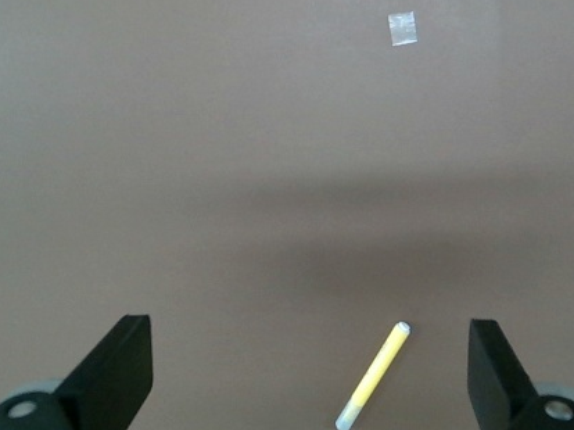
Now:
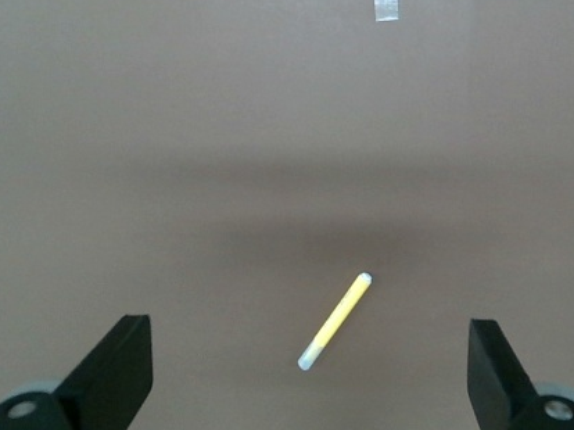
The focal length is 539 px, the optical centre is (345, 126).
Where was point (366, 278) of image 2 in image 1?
[404, 328]
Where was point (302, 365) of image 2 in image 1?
[341, 427]
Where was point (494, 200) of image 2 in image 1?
[542, 234]
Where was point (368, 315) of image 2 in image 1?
[409, 368]
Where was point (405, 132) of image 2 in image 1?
[435, 164]
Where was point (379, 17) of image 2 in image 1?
[395, 41]
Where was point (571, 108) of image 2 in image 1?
out of view
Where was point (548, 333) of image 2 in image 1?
out of view
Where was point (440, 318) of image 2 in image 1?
hidden
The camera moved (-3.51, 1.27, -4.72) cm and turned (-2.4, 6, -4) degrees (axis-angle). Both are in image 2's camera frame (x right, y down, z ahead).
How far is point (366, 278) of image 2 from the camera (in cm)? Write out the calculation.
In image 1: (404, 328)
Lens distortion: small
With the camera's turn undone = (404, 328) rotated by (2.4, -6, 4) degrees = (334, 303)
Shift in x = 334 - 366 = -32 px
Pixels from centre = 334 - 345 = -11 px
Depth = (focal length * move right - pixels from centre * move ahead) / shift = (539 * (-3.51) - (-11) * (-4.72)) / (-32) = (-1891.89 - 51.92) / (-32) = -1943.81 / (-32) = 60.7 cm
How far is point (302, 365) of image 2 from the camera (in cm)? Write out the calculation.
In image 1: (341, 427)
Lens distortion: small
With the camera's turn undone = (341, 427) rotated by (2.4, -6, 4) degrees = (265, 397)
Shift in x = 265 - 302 = -37 px
Pixels from centre = 265 - 345 = -80 px
Depth = (focal length * move right - pixels from centre * move ahead) / shift = (539 * (-3.51) - (-80) * (-4.72)) / (-37) = (-1891.89 - 377.6) / (-37) = -2269.49 / (-37) = 61.3 cm
